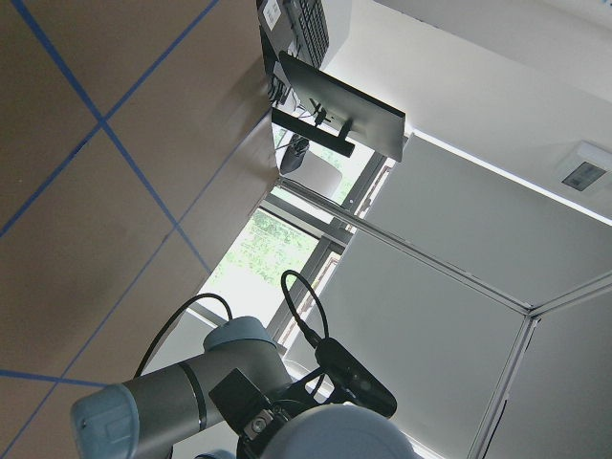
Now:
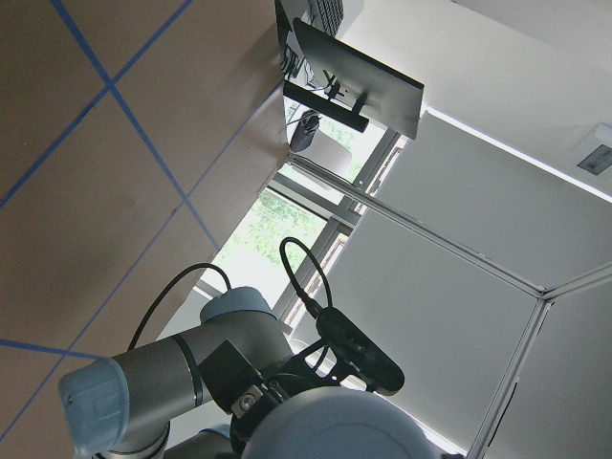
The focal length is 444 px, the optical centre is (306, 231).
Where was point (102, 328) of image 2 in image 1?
[95, 354]
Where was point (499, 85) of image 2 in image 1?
[483, 106]
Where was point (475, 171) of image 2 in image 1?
[463, 189]
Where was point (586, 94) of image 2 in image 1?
[567, 113]
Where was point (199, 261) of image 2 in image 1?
[193, 286]
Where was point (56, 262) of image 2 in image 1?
[50, 292]
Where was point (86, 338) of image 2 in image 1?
[79, 365]
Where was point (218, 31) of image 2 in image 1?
[206, 66]
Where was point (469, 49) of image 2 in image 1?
[452, 71]
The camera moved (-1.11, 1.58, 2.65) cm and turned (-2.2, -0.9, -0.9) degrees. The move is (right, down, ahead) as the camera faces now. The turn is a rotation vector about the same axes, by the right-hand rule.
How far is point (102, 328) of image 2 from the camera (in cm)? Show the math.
Same point in image 1: (95, 354)
Lens distortion: small
Corrected for the turn = (95, 354) rotated by (2.2, 0.9, 0.9) degrees = (104, 332)
Shift in y = 332 − 328 = 4 px, too small to triangulate
Depth ≈ 98.0 cm
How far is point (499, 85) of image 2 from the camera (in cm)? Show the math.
Same point in image 1: (483, 106)
Lens distortion: small
Corrected for the turn = (483, 106) rotated by (2.2, 0.9, 0.9) degrees = (495, 89)
Shift in x = 495 − 499 = -4 px, too small to triangulate
Depth ≈ 239.1 cm
